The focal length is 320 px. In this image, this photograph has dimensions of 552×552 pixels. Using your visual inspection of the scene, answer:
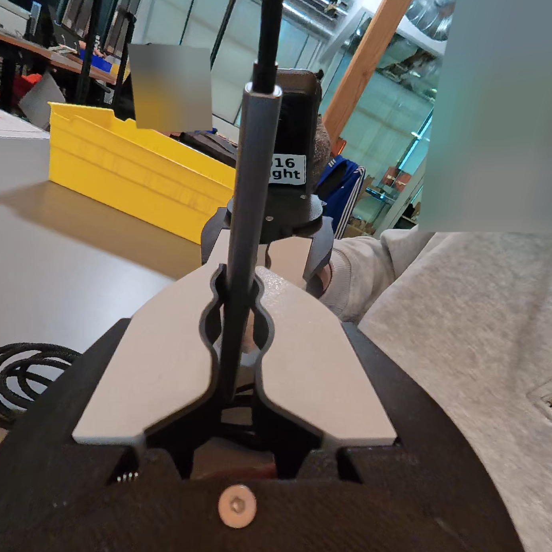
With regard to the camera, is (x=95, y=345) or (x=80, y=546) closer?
(x=80, y=546)

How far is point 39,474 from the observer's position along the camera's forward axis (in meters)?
0.05

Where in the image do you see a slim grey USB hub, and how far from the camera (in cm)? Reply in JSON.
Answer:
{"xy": [251, 175], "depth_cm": 9.2}

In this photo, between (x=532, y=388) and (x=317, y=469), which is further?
(x=532, y=388)

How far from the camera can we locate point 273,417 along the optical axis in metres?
0.07

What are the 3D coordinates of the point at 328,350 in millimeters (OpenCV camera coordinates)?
(13, 20, 85)

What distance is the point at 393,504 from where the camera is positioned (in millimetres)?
51

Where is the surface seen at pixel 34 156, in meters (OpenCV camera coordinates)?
(-0.393, -0.193, 0.486)

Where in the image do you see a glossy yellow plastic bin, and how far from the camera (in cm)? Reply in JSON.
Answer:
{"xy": [125, 171], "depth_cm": 43.4}

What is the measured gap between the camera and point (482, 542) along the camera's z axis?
0.168 ft

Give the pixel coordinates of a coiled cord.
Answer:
[14,377]

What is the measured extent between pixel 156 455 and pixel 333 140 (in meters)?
3.08

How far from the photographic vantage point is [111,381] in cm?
7.0

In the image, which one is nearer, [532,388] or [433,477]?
[433,477]

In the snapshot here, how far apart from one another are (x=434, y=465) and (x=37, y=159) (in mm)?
630

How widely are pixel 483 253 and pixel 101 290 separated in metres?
0.34

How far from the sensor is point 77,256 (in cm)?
31.4

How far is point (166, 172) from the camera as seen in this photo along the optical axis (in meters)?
0.44

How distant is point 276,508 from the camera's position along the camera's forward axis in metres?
0.05

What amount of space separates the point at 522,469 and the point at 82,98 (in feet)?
4.69
